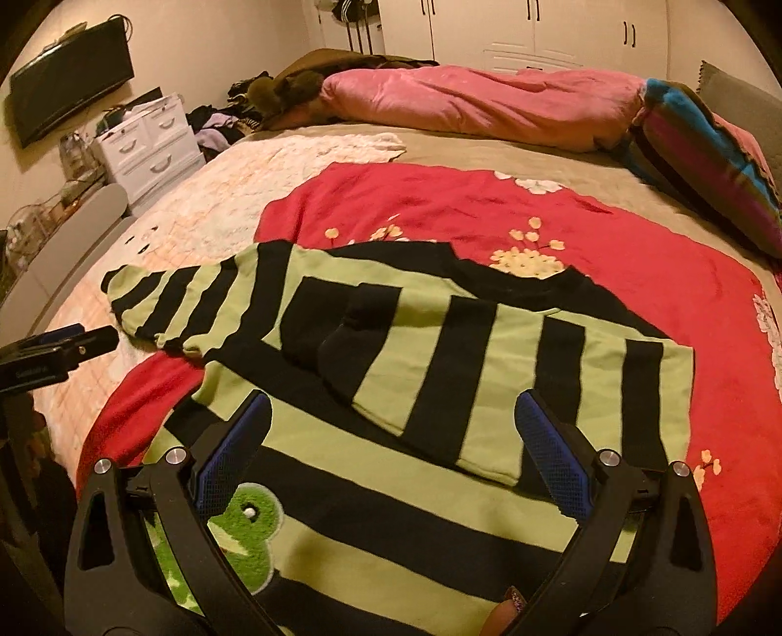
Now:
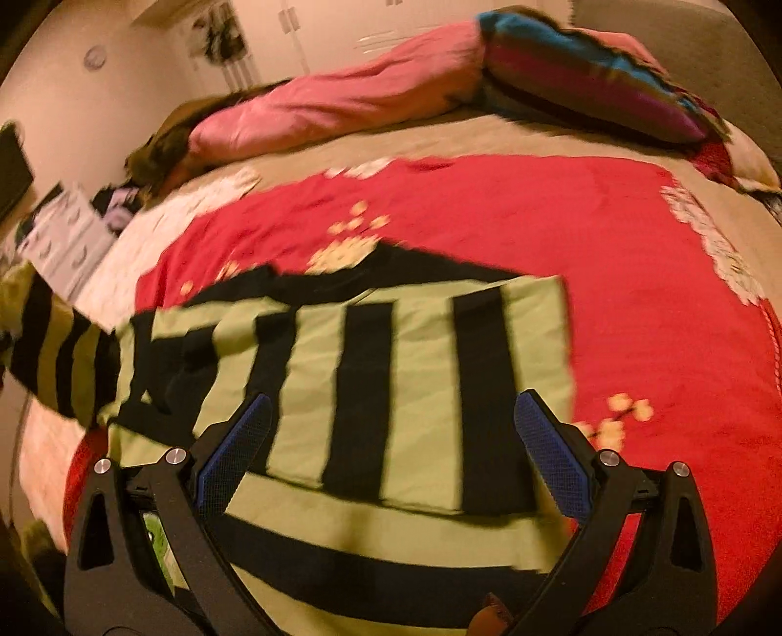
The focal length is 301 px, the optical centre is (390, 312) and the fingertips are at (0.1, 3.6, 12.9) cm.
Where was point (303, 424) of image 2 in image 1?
[497, 418]
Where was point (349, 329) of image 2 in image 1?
[543, 339]
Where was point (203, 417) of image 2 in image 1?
[366, 385]
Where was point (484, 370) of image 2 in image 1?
[640, 406]
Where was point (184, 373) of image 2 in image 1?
[345, 329]
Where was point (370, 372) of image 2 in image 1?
[567, 386]
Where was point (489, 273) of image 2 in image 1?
[646, 328]
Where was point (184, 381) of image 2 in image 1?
[343, 338]
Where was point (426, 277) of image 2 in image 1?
[603, 314]
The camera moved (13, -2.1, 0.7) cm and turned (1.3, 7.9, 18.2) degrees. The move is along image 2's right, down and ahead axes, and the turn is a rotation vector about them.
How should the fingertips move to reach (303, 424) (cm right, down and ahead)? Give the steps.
In image 1: (497, 418)
Lens distortion: too large to triangulate
Depth by eye ≈ 19.6 cm
Right of the camera ≈ -6.2 cm
Down from the camera ≈ 7.9 cm
Offset = (right, down, depth) − fingertips = (-6.2, 7.9, 19.6) − (0.1, 3.6, 12.9) = (-6.3, 4.3, 6.7) cm
Is that point where the fingertips would close? no
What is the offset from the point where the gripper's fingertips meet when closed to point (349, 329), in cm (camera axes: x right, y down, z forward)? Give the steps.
In image 1: (543, 339)
Lens distortion: too large to triangulate
Depth by eye ≈ 23.3 cm
Right of the camera = (x − centre x) × depth ÷ focal length = (349 − 390) × 23.3 ÷ 301 = -3.2 cm
Down from the camera = (y − centre y) × depth ÷ focal length = (329 − 312) × 23.3 ÷ 301 = 1.3 cm
Offset = (right, down, depth) − fingertips = (-3.2, 1.3, 23.3) − (0.1, 3.6, 12.9) = (-3.3, -2.3, 10.4) cm
Is that point where the fingertips would close? no
